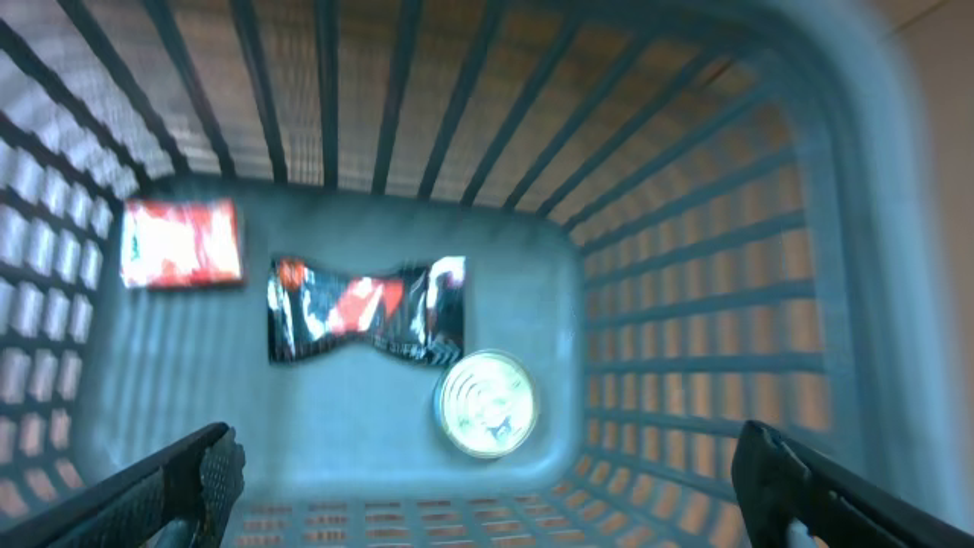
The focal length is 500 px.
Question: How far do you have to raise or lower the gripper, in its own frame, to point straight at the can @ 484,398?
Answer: 176 mm down

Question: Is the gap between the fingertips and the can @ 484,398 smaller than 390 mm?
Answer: Yes

